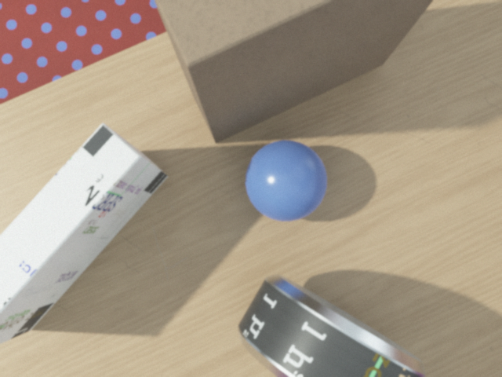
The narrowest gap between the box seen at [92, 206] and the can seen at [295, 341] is 8 centimetres.
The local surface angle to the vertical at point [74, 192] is 90 degrees.
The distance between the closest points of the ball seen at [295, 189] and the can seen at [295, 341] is 3 centimetres.
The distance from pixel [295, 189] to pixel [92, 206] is 10 centimetres.
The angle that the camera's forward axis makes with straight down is 5 degrees.
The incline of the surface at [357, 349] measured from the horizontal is 2 degrees.
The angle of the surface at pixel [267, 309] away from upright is 31 degrees.
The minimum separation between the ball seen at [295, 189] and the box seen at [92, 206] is 4 centimetres.
